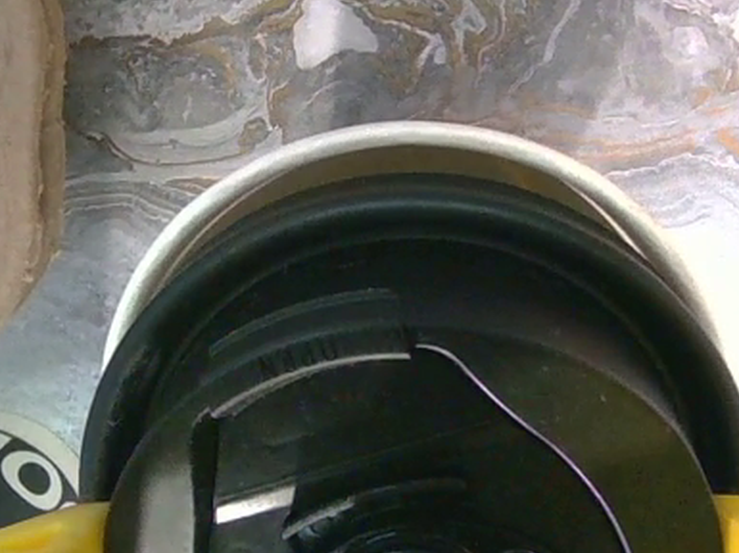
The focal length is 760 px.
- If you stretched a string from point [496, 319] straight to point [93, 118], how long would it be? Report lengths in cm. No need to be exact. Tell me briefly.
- Best guess: 16 cm.
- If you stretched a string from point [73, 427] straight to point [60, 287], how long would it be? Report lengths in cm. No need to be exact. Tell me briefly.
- Best guess: 5 cm.
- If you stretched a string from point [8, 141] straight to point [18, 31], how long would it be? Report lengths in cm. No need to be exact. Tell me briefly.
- Best guess: 2 cm.
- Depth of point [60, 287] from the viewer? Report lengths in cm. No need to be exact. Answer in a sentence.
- The camera is 22 cm from point [60, 287].
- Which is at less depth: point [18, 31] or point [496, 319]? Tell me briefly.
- Point [496, 319].
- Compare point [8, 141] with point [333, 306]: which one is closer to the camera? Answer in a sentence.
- I'd say point [333, 306].
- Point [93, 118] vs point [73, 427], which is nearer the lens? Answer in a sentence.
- That would be point [93, 118].
